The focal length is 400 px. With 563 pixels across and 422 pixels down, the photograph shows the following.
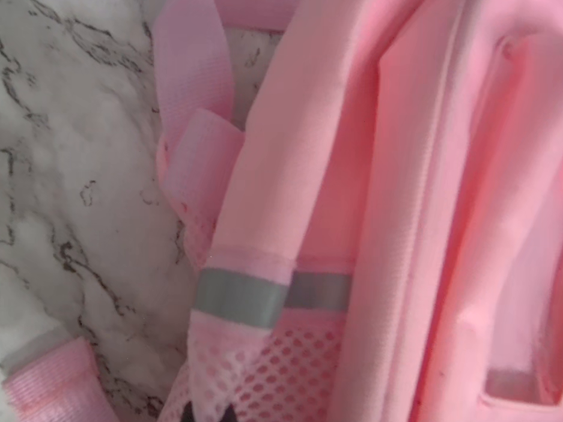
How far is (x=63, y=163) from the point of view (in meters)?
0.115

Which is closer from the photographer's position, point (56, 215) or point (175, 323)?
point (56, 215)

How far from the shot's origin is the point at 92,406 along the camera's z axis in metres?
0.119

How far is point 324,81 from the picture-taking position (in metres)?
0.087

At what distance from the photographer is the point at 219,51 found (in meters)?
0.128

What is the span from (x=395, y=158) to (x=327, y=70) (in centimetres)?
2.3

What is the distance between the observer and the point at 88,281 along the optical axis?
0.120 metres

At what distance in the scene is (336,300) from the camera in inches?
3.75

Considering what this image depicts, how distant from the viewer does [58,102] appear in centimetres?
11.3

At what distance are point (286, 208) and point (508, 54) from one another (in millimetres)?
75

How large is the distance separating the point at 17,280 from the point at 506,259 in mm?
128

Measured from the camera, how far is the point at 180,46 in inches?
4.88

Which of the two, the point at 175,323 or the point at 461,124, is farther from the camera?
the point at 175,323

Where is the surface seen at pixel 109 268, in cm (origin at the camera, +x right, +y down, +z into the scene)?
(-5.6, 1.8, 12.5)

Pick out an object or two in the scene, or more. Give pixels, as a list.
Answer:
- pink mesh side pocket (271, 386)

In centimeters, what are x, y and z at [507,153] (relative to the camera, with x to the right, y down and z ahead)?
(5.2, -1.3, 11.0)

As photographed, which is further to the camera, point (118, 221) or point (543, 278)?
point (543, 278)
